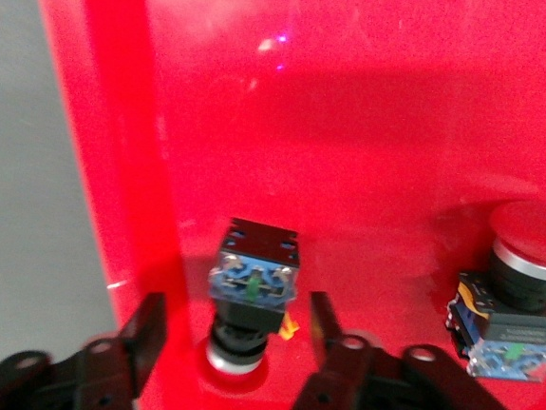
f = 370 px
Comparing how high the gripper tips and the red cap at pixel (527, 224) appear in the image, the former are lower.
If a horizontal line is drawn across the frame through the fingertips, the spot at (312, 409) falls below it.
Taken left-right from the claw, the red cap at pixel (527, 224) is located 11.9 centimetres right.
